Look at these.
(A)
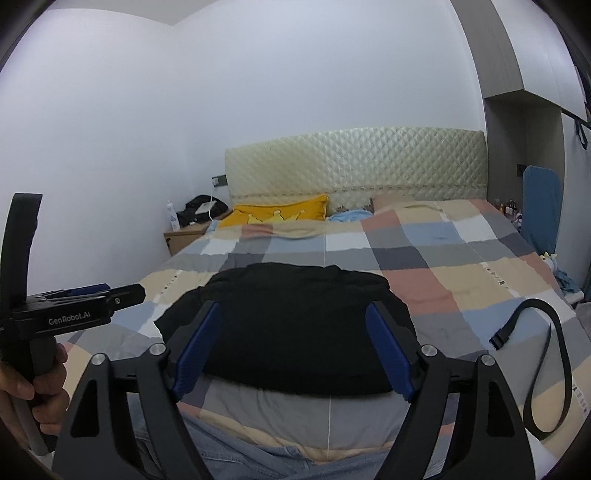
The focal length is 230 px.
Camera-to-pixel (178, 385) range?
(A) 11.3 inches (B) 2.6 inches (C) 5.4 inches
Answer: (B)
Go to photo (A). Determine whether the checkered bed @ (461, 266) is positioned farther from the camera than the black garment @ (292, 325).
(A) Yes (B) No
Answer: (A)
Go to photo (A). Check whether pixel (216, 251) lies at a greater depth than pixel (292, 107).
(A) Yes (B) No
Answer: (B)
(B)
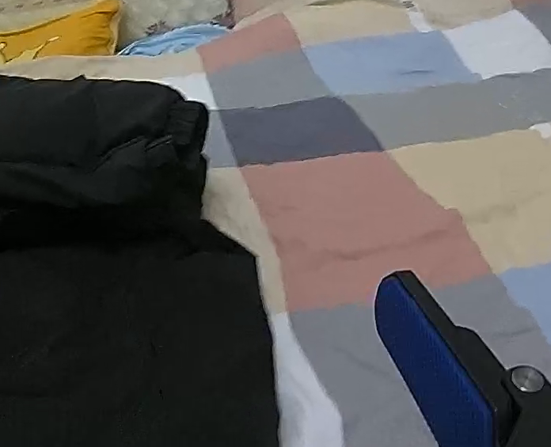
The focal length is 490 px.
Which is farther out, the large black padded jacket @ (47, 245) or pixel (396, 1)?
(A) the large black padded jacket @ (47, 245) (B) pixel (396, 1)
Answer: (B)
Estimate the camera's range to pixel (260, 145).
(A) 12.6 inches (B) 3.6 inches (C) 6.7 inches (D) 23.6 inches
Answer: (D)
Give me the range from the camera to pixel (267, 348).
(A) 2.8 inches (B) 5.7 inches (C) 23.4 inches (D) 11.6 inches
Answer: (D)
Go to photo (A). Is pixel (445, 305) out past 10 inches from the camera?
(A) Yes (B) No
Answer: (A)
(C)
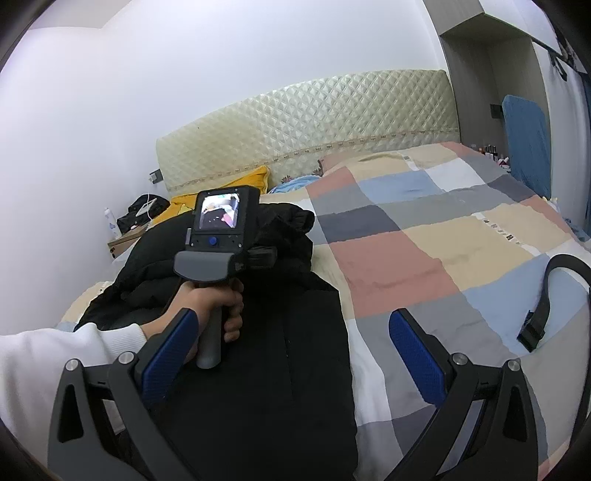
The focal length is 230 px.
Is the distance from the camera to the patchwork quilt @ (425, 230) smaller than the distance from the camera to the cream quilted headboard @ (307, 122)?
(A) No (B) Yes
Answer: (B)
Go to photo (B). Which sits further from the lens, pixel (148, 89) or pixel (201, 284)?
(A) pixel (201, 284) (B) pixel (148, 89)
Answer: (B)
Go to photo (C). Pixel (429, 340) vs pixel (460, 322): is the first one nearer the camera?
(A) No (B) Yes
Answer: (B)
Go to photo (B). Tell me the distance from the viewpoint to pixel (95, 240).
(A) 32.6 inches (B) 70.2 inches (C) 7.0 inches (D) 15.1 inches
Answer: (D)
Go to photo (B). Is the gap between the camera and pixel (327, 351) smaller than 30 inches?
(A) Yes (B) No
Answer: (A)
